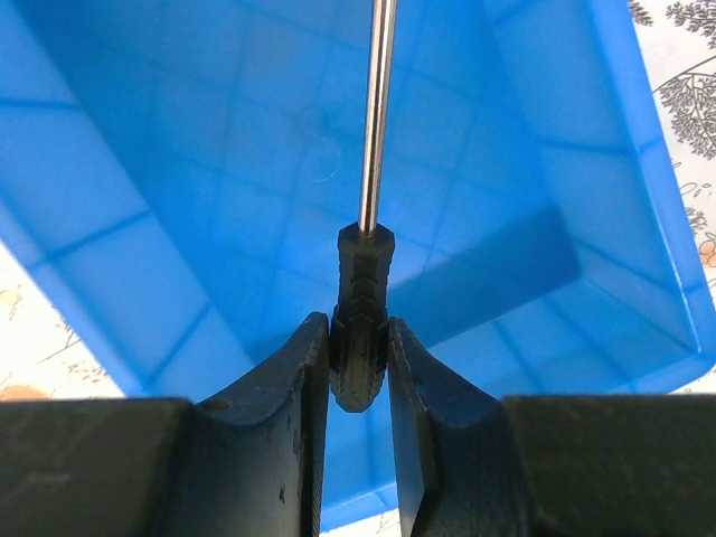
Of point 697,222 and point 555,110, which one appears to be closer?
point 555,110

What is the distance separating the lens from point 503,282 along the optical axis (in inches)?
8.94

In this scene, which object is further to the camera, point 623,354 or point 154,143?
point 154,143

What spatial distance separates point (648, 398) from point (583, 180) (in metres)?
0.164

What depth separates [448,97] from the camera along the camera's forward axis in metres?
0.198

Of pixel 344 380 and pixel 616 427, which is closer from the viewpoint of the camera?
pixel 616 427

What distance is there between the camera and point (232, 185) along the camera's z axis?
0.691ft

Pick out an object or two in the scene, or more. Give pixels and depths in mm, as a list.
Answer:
- bin (167, 180): 210 mm

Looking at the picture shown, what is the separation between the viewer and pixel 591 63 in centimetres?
13.3

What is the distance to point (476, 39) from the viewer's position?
0.625 feet

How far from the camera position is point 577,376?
17.7 centimetres

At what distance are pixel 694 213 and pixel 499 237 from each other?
4.01 inches

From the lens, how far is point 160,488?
0.034 m

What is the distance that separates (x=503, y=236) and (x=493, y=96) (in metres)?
0.067

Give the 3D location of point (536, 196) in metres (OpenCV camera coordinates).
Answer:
(0.089, -0.036, 0.213)

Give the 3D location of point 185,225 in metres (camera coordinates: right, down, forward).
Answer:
(-0.084, -0.022, 0.217)

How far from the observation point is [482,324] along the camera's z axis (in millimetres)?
234

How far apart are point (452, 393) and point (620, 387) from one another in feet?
0.380
